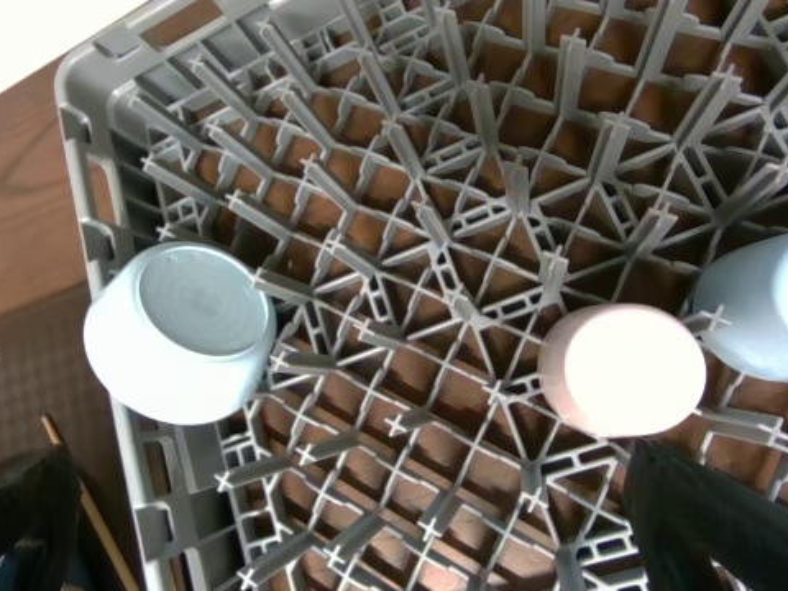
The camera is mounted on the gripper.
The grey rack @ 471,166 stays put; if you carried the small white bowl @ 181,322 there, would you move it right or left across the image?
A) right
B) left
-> A)
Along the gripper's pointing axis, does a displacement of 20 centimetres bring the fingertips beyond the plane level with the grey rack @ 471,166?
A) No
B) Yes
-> A)
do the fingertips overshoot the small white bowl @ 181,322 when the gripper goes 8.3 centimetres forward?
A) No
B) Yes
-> A)
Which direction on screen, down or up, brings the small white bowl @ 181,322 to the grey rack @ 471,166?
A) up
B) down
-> A)
